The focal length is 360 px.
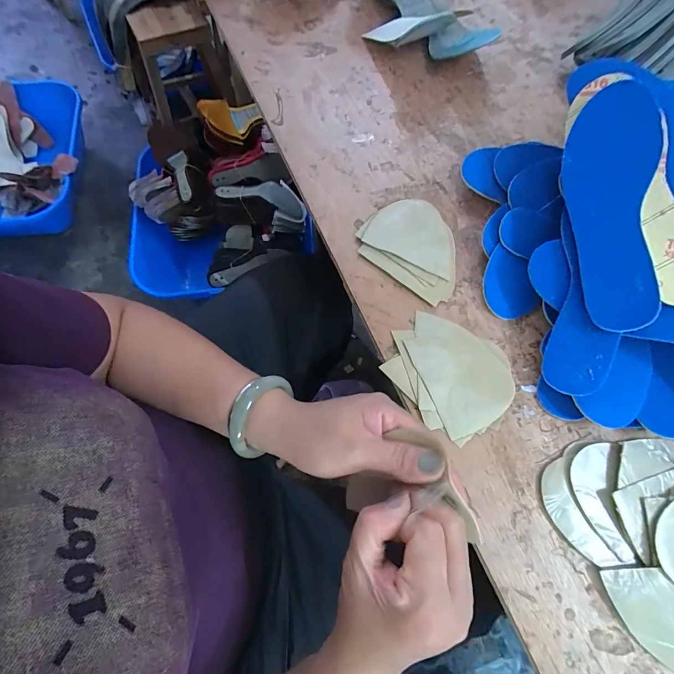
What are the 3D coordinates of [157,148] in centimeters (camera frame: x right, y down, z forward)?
(-60.5, -63.7, 124.8)

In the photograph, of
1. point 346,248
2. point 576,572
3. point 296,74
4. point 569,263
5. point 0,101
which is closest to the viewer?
point 576,572

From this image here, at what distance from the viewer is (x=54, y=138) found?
4.625 feet

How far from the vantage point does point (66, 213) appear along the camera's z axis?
1.276 m

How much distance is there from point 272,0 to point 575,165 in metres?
0.562

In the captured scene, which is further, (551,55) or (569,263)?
(551,55)

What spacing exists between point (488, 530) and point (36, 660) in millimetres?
300

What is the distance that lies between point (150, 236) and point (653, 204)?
4.086 ft

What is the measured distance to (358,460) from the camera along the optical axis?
234mm

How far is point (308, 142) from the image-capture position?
46.8cm

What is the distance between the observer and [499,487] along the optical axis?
319 millimetres

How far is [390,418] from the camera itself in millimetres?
249

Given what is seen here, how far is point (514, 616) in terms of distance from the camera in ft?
0.930

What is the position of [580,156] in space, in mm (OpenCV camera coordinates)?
(230, -170, 339)

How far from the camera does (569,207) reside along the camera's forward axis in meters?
0.343

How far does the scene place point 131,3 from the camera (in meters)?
1.054

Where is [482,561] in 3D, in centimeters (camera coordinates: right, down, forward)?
(12.2, 18.9, 29.7)

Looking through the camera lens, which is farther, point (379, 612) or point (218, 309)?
point (218, 309)

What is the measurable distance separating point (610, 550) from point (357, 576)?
238mm

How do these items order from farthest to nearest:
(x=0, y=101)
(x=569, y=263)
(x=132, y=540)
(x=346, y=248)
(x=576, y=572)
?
(x=0, y=101) → (x=346, y=248) → (x=569, y=263) → (x=576, y=572) → (x=132, y=540)

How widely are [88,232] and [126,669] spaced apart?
1.482 meters

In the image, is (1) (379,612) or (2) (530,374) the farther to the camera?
(2) (530,374)

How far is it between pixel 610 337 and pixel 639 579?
200 mm
